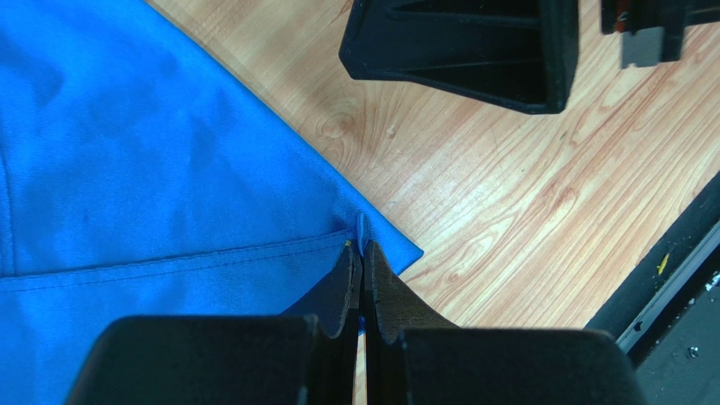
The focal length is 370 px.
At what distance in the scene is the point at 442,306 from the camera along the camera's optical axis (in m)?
0.181

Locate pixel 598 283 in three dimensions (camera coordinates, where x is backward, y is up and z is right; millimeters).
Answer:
(-192, -41, 124)

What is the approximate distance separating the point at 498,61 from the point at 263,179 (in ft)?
0.346

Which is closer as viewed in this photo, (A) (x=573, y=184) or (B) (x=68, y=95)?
(B) (x=68, y=95)

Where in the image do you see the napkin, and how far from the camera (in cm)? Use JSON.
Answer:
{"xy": [152, 152], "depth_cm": 15.5}

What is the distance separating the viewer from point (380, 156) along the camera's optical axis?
172 millimetres

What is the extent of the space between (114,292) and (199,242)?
4.2 centimetres

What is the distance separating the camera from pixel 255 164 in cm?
16.0

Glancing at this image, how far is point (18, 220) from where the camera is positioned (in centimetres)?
15.1

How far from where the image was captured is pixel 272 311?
16.4 centimetres

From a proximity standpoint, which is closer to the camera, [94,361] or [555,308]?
[94,361]

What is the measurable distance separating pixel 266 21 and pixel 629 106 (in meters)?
0.187

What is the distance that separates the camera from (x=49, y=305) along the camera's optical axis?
0.503ft

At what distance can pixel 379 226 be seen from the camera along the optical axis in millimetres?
168

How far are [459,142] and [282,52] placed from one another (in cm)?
9.3

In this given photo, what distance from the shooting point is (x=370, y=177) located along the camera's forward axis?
0.564 ft

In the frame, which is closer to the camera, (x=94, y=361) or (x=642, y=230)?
(x=94, y=361)

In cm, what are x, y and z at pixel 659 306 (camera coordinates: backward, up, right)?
(-20.1, -5.6, 16.4)
